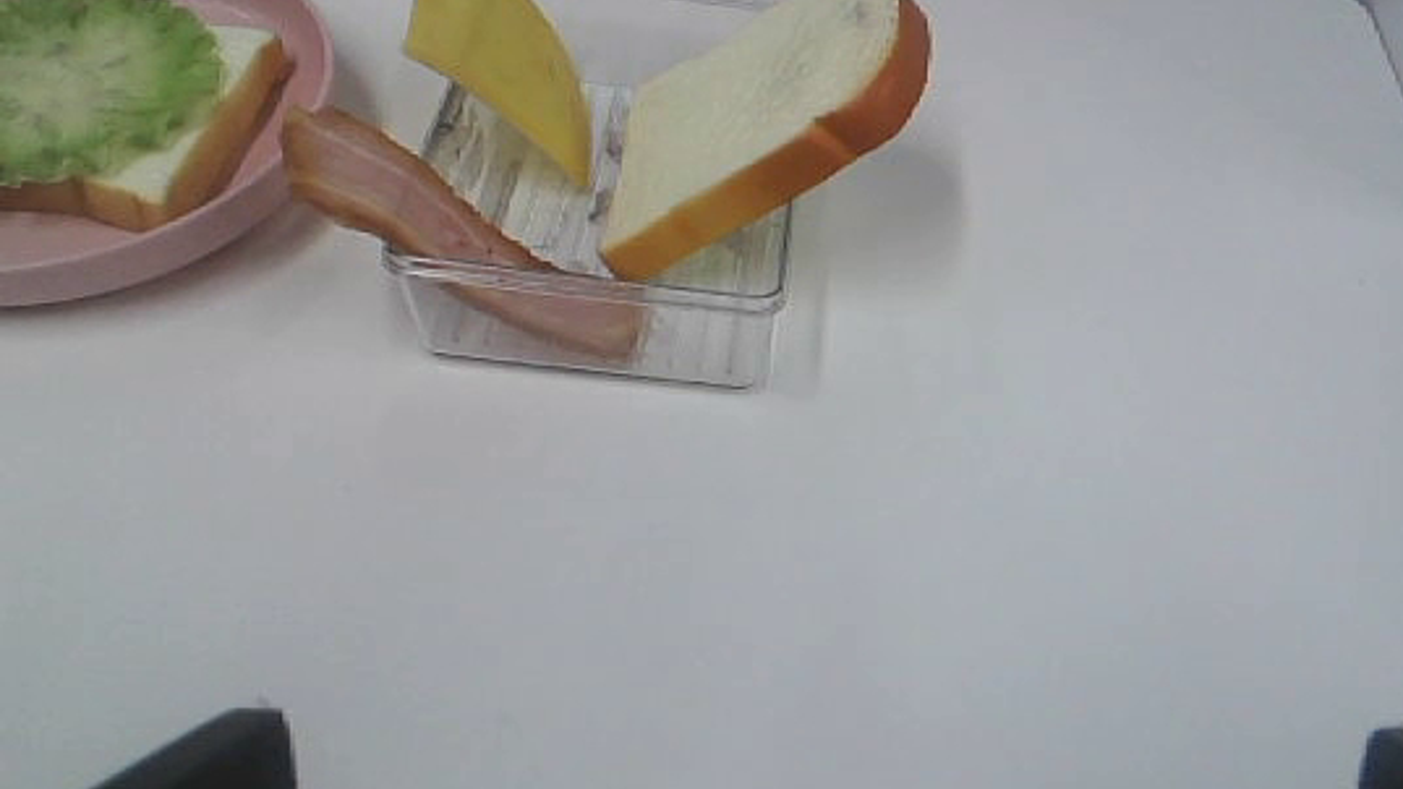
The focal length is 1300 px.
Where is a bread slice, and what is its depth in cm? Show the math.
Location: (821, 77)
Edges: (612, 204), (924, 17)
Size in pixels = √((924 - 612)² + (204 - 17)²) = 364 px
True size ≈ 12.9 cm
Distance from the camera = focal length · true size / size in pixels = 1300 · 12.9 / 364 = 46.1 cm
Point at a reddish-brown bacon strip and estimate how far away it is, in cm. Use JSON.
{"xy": [361, 178], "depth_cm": 41.5}
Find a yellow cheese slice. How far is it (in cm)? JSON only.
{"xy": [479, 30], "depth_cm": 49.1}
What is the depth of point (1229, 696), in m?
0.40
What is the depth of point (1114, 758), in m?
0.38
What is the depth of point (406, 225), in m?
0.42
